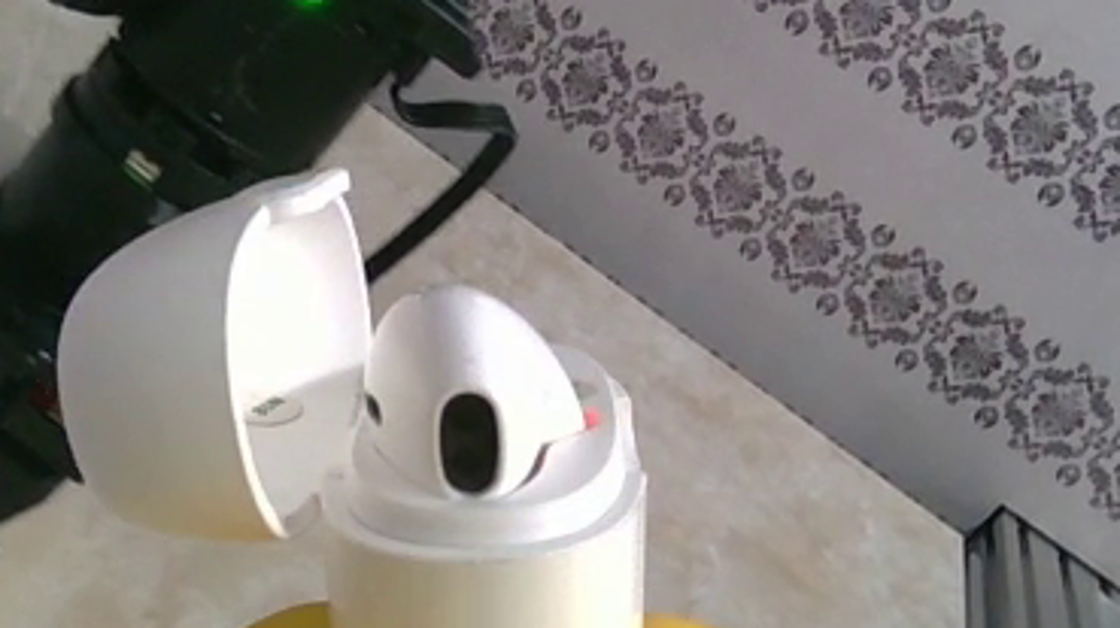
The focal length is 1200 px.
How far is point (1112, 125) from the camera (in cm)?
67.2
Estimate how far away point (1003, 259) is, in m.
0.712
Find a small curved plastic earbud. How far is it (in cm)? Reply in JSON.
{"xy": [468, 398], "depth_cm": 7.0}
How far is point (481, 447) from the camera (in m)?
0.071
